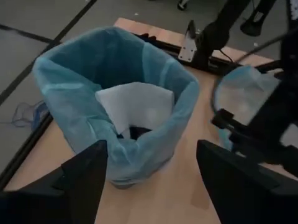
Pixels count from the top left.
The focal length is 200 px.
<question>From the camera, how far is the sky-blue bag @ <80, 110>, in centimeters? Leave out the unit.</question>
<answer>26.7</answer>
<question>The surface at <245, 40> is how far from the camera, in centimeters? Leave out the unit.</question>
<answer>239.7</answer>
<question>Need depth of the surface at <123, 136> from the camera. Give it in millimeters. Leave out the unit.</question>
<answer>339</answer>
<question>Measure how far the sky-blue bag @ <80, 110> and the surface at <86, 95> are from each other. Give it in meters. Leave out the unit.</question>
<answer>0.046</answer>
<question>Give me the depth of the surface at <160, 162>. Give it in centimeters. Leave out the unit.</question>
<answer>37.0</answer>
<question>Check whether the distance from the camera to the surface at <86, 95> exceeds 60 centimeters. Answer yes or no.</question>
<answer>No.</answer>
